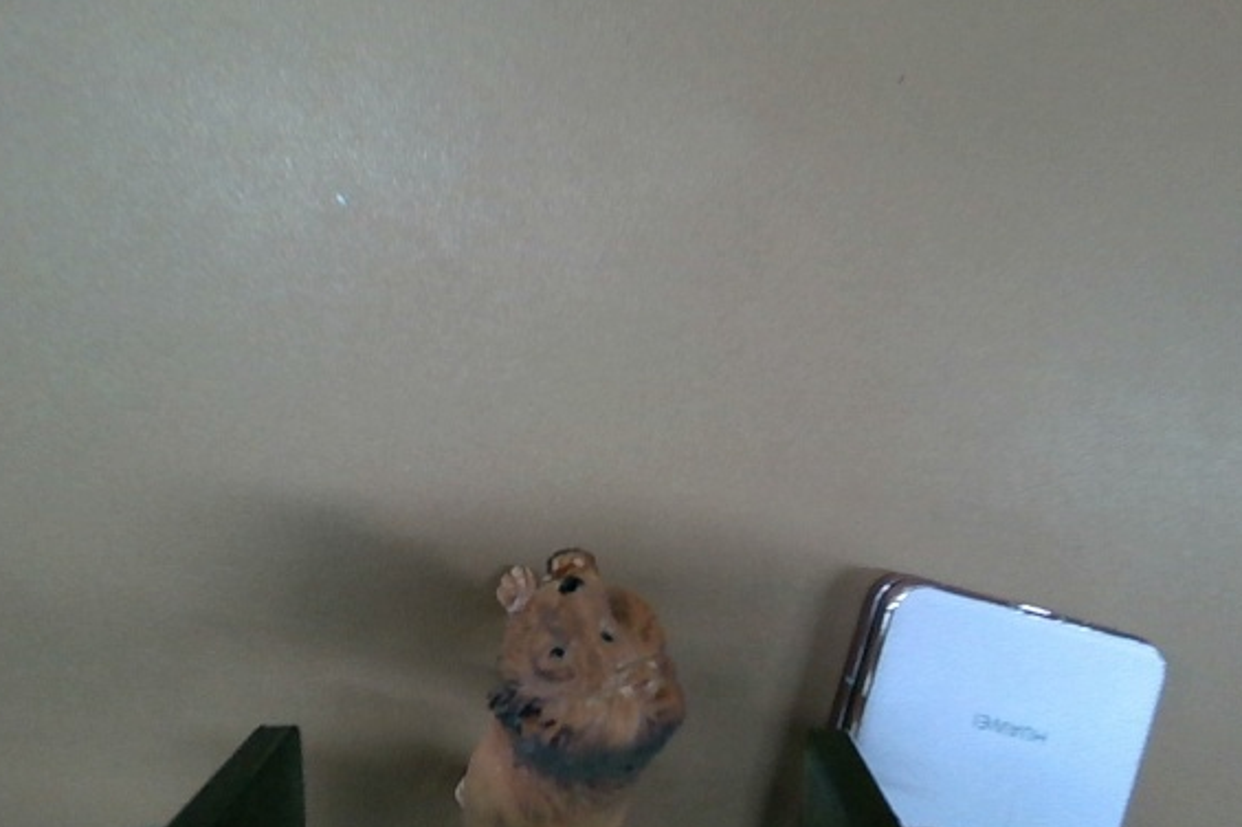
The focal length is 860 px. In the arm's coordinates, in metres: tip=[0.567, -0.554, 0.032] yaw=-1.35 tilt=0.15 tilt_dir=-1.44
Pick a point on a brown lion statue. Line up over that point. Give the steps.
Brown lion statue: pixel (570, 735)
Spot straight below the gripper: (555, 747)
Gap right in the image ≈ 0.001 m
Gap up in the image ≈ 0.014 m
Image right, in the arm's axes = (cos(yaw), sin(yaw)) = (cos(-1.35), sin(-1.35)) = (0.219, -0.976)
Image up, in the arm's axes = (-sin(yaw), cos(yaw)) = (0.976, 0.219)
Move = gap right × image right + gap up × image up = 0.001 × (0.219, -0.976) + 0.014 × (0.976, 0.219) = (0.014, 0.002) m
New position = tip + move = (0.567, -0.554) + (0.014, 0.002) = (0.581, -0.552) m
Distance to move = √(0.014² + 0.002²) = 0.014 m
Lined up to begin with (within 0.02 m)? 0.014 < 0.02, so yes
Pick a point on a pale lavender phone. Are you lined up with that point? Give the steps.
Pale lavender phone: pixel (999, 735)
Spot straight below the gripper: (555, 747)
Gap right in the image ≈ 0.108 m
Gap up in the image ≈ -0.017 m
Image right, in the arm's axes = (cos(yaw), sin(yaw)) = (cos(-1.35), sin(-1.35)) = (0.219, -0.976)
Image up, in the arm's axes = (-sin(yaw), cos(yaw)) = (0.976, 0.219)
Move = gap right × image right + gap up × image up = 0.108 × (0.219, -0.976) + (-0.017) × (0.976, 0.219) = (0.007, -0.109) m
New position = tip + move = (0.567, -0.554) + (0.007, -0.109) = (0.574, -0.663) m
Distance to move = √(0.007² + (-0.109)²) = 0.109 m
Lined up (within 0.02 m)? 0.109 ≥ 0.02, so no
